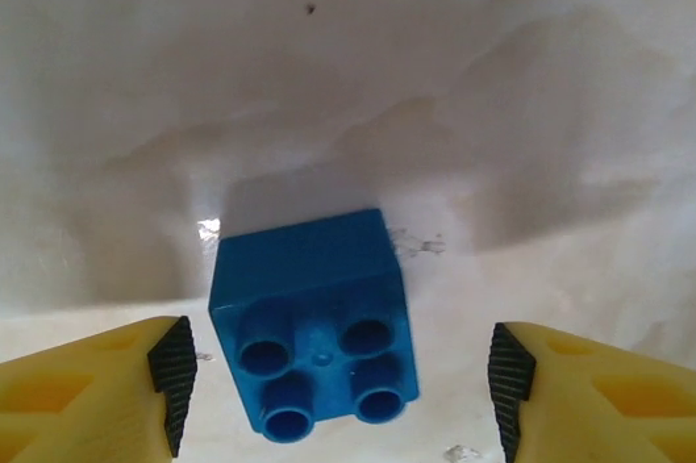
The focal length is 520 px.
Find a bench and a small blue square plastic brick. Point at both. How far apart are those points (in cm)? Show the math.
Bench: at (323, 33), depth: about 8.4 cm
Small blue square plastic brick: at (315, 324), depth: about 8.3 cm
Difference in the image plane: about 4.7 cm
Depth difference = 8.4 - 8.3 = 0.1 cm
Distance = sqrt(difference in the image plane^2 + depth difference^2) = sqrt(4.7^2 + 0.1^2) = 4.7 cm
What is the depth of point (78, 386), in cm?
7.0
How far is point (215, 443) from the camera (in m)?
0.12
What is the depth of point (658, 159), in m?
0.10
